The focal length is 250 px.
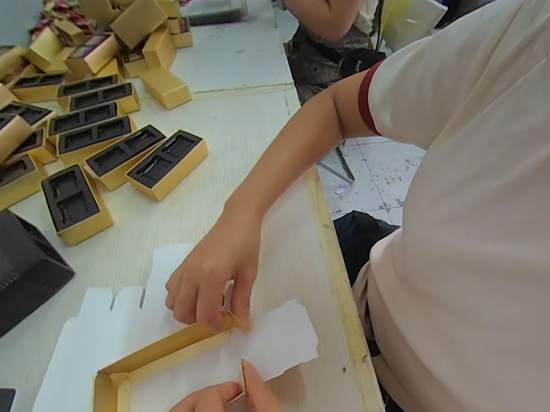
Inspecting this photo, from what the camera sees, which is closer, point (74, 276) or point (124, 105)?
point (74, 276)

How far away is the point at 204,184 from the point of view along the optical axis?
376mm

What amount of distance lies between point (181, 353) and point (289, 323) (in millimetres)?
107

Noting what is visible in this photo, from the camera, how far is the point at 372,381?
0.23 meters

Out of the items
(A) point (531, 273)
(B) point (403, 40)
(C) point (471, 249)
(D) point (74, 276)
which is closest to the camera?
(A) point (531, 273)

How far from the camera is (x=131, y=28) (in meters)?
0.60

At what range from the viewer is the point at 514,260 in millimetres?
159

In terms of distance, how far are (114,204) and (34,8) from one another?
81.7 centimetres

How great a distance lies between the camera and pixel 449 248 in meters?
0.20

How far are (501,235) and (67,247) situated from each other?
455 mm

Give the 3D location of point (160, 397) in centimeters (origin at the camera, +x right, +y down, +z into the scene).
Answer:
(-10.0, 16.8, 21.5)

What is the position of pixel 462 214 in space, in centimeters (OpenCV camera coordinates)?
(14.8, 0.7, 19.4)

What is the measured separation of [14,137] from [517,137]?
1.981 feet

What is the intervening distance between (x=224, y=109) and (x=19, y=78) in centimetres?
46.3

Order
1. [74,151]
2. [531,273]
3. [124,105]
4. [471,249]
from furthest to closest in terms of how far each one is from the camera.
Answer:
[124,105], [74,151], [471,249], [531,273]

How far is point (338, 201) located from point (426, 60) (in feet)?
3.40

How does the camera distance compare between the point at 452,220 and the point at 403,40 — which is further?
the point at 403,40

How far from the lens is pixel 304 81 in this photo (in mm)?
823

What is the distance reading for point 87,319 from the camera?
0.25 metres

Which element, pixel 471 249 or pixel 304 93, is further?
pixel 304 93

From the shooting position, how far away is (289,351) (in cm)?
22.0

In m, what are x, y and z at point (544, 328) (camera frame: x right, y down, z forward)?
(0.158, 0.072, 0.144)

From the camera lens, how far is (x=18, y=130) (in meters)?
0.38
